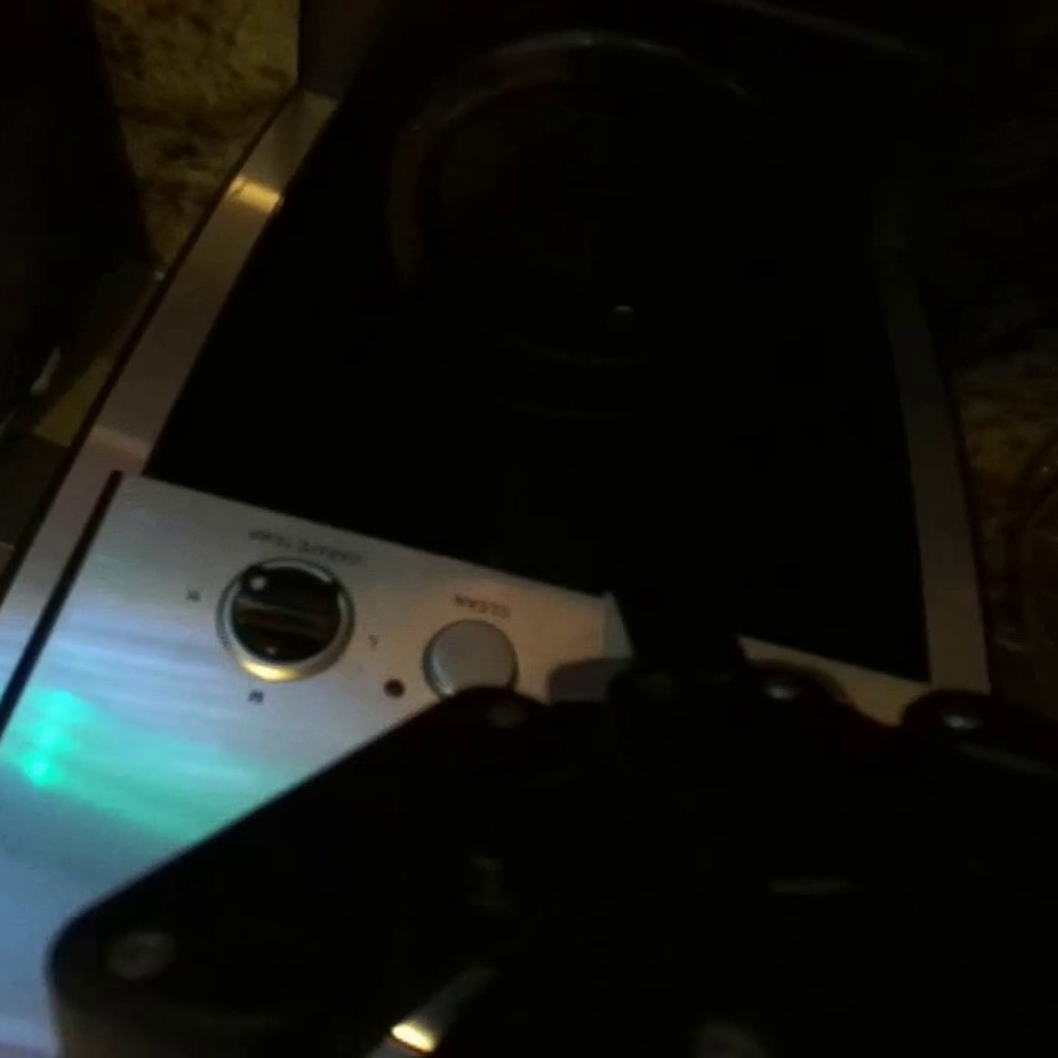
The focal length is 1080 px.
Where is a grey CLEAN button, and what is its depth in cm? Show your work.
Position in the image: (470, 659)
Edge pixels: (421, 662), (515, 649)
Size in the image = √((515 − 421)² + (662 − 649)²) = 95 px
Actual size ≈ 1.5 cm
Depth = focal length × actual size ÷ size in the image = 1080 × 1.5 ÷ 95 = 17.1 cm
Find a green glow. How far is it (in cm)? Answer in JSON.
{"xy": [49, 742], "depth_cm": 15.4}
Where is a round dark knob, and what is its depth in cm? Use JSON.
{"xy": [287, 620], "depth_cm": 16.2}
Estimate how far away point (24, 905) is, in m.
0.145
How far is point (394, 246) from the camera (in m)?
0.352
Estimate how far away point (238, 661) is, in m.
0.158
